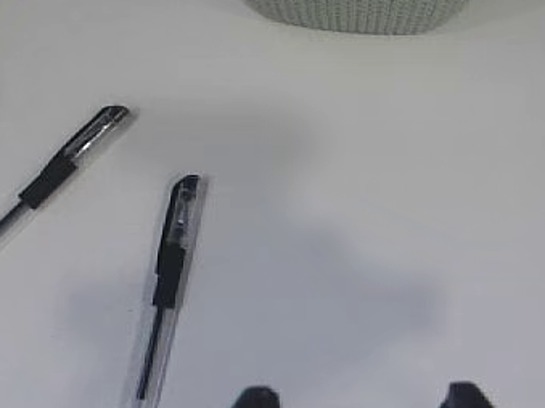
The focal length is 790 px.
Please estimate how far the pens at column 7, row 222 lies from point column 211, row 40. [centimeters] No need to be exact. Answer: Around 14 cm.
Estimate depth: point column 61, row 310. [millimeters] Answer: Around 387 mm.
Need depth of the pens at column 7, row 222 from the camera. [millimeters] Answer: Around 402 mm.
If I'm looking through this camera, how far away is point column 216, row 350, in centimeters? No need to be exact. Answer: Around 37 cm.
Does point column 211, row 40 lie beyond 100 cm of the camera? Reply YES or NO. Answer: NO.
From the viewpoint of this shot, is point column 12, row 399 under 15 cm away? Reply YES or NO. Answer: NO.
